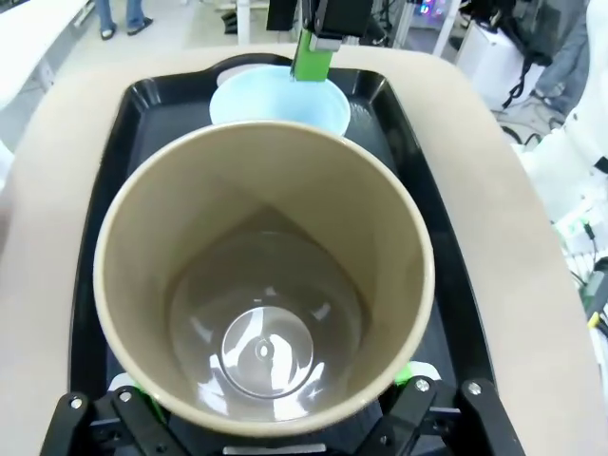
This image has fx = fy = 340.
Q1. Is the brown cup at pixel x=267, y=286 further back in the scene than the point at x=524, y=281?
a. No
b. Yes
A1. a

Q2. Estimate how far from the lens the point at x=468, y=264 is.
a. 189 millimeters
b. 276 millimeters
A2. b

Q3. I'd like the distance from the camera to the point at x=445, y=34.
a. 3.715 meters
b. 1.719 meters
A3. b

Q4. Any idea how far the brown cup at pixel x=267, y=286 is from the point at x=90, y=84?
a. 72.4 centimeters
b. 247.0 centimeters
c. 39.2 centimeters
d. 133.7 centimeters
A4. c

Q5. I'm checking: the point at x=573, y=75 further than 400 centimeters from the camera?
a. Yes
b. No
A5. b

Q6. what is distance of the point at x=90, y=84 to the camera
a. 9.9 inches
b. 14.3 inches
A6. b

